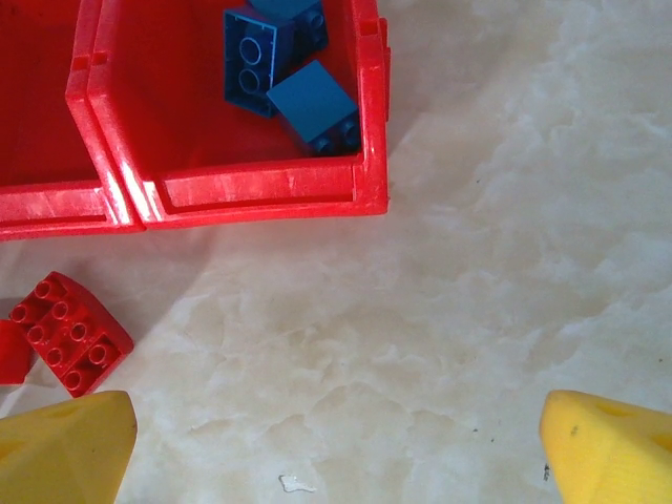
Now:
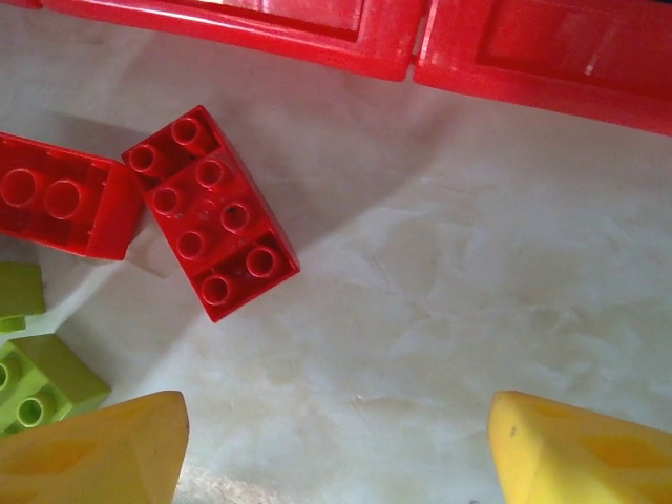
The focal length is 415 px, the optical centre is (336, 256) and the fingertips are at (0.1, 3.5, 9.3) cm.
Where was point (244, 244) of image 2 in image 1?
[89, 347]
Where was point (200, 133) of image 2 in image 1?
[52, 288]
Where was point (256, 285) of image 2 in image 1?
[101, 369]
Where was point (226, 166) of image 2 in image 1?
[72, 302]
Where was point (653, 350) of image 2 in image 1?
[367, 336]
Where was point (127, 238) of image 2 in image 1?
[24, 369]
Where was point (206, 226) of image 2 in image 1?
[65, 342]
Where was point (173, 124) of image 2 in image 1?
[35, 287]
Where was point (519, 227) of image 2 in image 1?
[268, 284]
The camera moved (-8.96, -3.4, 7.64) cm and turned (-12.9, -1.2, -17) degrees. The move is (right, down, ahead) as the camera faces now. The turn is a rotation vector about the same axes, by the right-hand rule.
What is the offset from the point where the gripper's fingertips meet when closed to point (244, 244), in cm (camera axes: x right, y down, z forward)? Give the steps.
In image 1: (89, 347)
Lens distortion: small
Corrected for the turn = (89, 347) rotated by (12.9, 1.2, 17) degrees = (100, 180)
Disparity in x = 100 - 244 = -144 px
Pixels from centre = 100 - 336 = -236 px
Depth = (focal length * move right - pixels from centre * move ahead) / disparity = (415 * (-8.96) - (-236) * 7.64) / (-144) = (-3718.4 - (-1803.04)) / (-144) = -1915.36 / (-144) = 13.3 cm
Right of the camera = (x - centre x) * depth / focal length = (244 - 336) * 13.3 / 415 = -2.9 cm
Down from the camera = (y - centre y) * depth / focal length = (244 - 256) * 13.3 / 415 = -0.4 cm
Offset = (right, down, depth) - fingertips = (-2.9, -0.4, 13.3) - (0.1, 3.5, 9.3) = (-3.0, -3.9, 4.0) cm
Is that point where the fingertips would close? no
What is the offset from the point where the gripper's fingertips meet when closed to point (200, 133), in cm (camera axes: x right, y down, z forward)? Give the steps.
In image 1: (52, 288)
Lens distortion: small
Corrected for the turn = (52, 288) rotated by (12.9, 1.2, 17) degrees = (73, 110)
Disparity in x = 73 - 200 = -127 px
Pixels from centre = 73 - 336 = -263 px
Depth = (focal length * move right - pixels from centre * move ahead) / disparity = (415 * (-8.96) - (-263) * 7.64) / (-127) = (-3718.4 - (-2009.32)) / (-127) = -1709.08 / (-127) = 13.5 cm
Right of the camera = (x - centre x) * depth / focal length = (200 - 336) * 13.5 / 415 = -4.4 cm
Down from the camera = (y - centre y) * depth / focal length = (133 - 256) * 13.5 / 415 = -4.0 cm
Offset = (right, down, depth) - fingertips = (-4.4, -4.0, 13.5) - (0.1, 3.5, 9.3) = (-4.5, -7.5, 4.2) cm
Is that point where the fingertips would close? no
